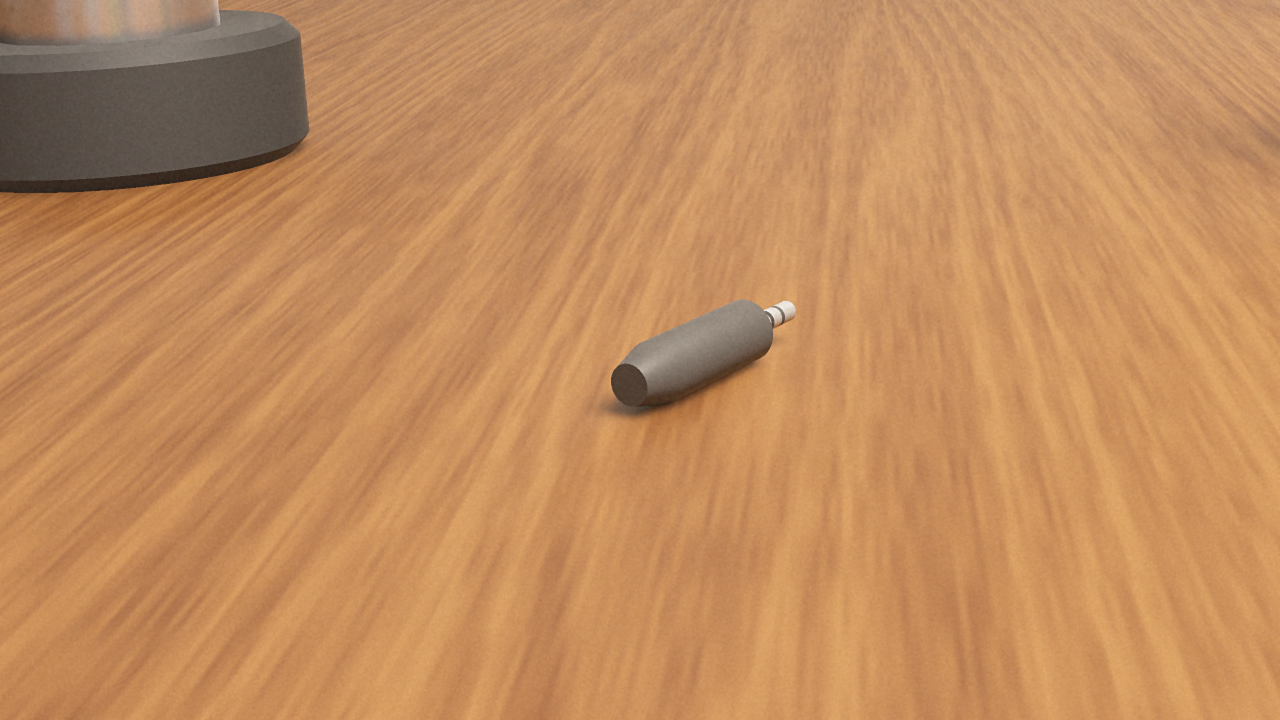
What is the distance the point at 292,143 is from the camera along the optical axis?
0.54 metres

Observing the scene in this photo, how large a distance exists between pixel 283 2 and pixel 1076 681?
797mm

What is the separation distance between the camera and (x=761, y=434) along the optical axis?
11.68 inches

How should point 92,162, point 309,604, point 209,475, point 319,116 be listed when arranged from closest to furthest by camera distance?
point 309,604
point 209,475
point 92,162
point 319,116

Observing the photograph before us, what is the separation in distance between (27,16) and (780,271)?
23.5 centimetres

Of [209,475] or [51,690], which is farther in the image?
[209,475]

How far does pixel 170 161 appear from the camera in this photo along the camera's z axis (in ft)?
1.67

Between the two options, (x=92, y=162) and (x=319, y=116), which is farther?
(x=319, y=116)

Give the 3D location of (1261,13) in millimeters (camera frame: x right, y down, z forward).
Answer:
(227, -127, 736)

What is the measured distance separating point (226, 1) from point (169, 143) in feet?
1.59

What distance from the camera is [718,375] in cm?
31.9

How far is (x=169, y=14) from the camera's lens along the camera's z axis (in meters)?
0.52

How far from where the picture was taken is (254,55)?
1.710 feet

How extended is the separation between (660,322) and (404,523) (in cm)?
10.3

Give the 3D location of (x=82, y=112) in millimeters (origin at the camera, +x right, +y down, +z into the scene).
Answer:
(-139, -62, 501)

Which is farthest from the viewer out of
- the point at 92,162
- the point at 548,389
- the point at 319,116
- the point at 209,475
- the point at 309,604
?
the point at 319,116

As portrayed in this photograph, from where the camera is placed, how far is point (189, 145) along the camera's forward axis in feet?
1.68

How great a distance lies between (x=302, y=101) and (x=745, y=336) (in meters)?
0.26

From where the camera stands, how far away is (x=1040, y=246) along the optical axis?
402 mm

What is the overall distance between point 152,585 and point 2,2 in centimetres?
31.6

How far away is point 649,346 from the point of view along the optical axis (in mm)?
308

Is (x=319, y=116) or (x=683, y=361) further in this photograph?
(x=319, y=116)

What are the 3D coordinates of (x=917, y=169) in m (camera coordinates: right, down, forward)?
(0.067, -0.046, 0.485)
